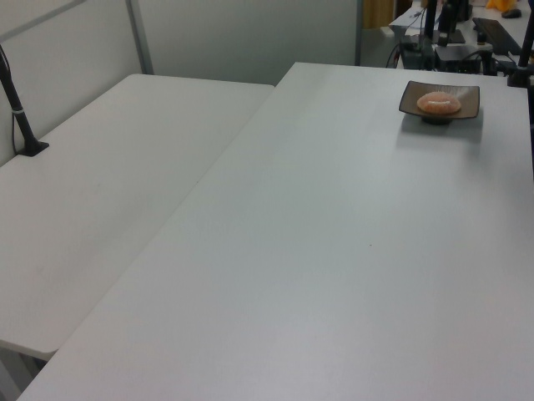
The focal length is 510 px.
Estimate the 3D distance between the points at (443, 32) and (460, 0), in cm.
9.5
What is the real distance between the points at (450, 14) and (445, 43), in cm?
8.1
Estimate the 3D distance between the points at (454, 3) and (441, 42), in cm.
8.9
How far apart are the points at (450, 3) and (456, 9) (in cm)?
2.4
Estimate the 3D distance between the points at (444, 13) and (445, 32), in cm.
4.2
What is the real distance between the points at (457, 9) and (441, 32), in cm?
6.1
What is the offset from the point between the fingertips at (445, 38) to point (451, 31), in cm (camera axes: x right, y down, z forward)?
2.4, -2.7, 2.6
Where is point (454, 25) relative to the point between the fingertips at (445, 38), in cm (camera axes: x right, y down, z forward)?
2.6, -3.8, 1.4
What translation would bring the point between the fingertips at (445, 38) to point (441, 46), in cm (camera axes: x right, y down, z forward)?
-2.2, 2.9, -3.3
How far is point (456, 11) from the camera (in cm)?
119.2
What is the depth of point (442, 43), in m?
1.223
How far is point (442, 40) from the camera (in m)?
1.218
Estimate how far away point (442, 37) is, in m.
1.214
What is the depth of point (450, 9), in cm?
115.6
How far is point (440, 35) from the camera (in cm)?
121.3
